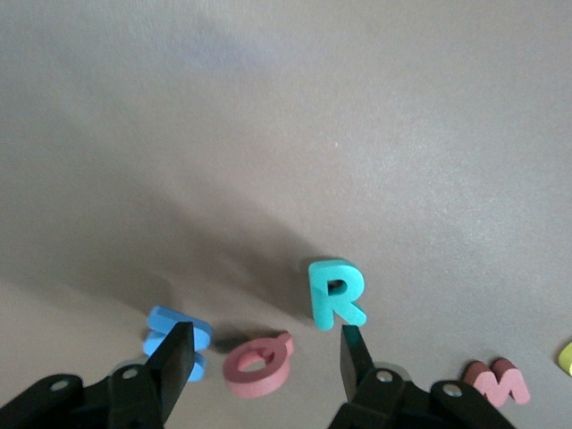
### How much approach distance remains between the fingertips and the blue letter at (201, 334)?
5 mm

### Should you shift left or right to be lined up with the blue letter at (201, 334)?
Left

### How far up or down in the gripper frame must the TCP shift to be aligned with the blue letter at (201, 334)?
Up 5 mm

